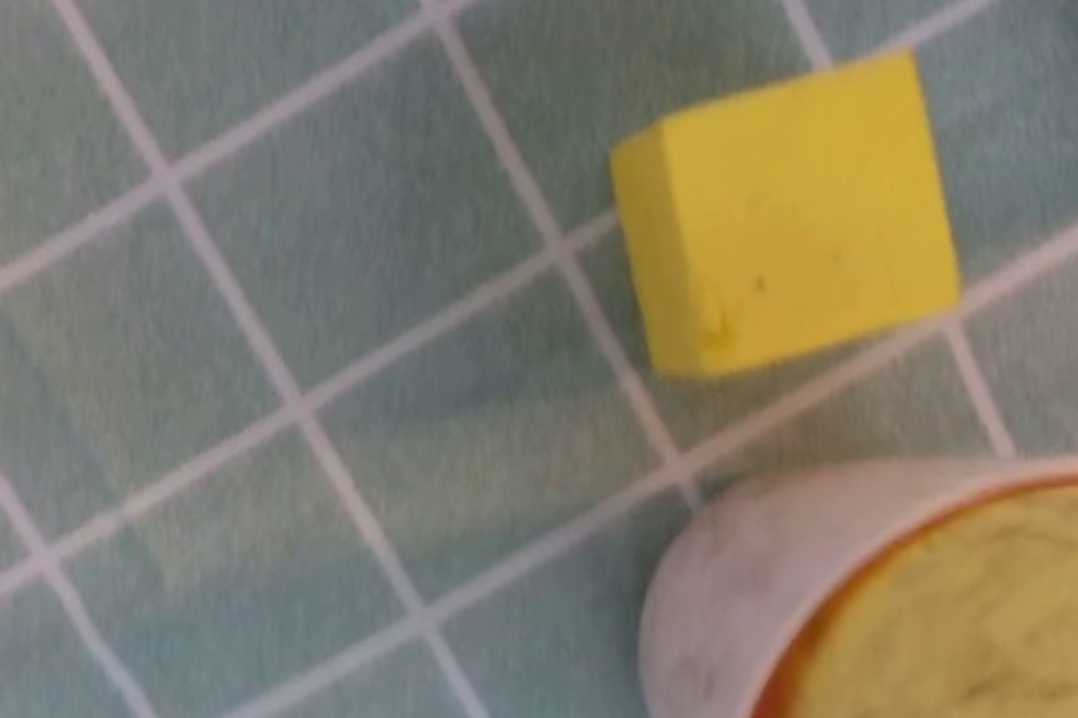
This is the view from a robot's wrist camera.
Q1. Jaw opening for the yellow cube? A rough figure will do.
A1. 5 centimeters

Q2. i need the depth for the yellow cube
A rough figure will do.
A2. 19 centimeters

